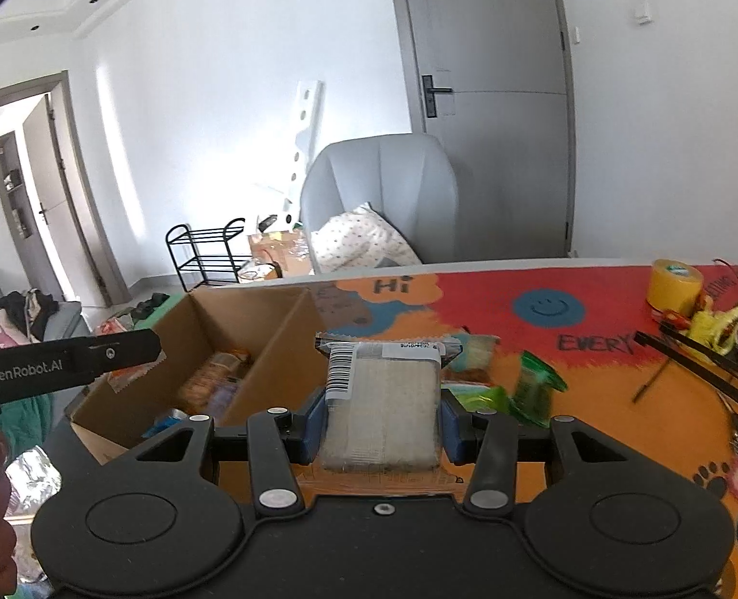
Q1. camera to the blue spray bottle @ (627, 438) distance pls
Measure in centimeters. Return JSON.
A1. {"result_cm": null}

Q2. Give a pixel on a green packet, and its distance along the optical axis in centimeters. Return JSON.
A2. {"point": [536, 383], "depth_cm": 25.9}

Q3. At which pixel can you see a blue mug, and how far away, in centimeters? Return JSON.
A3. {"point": null, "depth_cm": null}

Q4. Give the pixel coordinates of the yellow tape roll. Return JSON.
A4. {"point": [676, 282]}

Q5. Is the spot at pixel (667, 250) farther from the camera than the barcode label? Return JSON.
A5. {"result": true}

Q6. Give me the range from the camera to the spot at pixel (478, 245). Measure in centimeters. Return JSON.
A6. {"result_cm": 197.5}

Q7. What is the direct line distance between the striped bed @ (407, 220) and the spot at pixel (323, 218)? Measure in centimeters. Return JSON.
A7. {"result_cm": null}

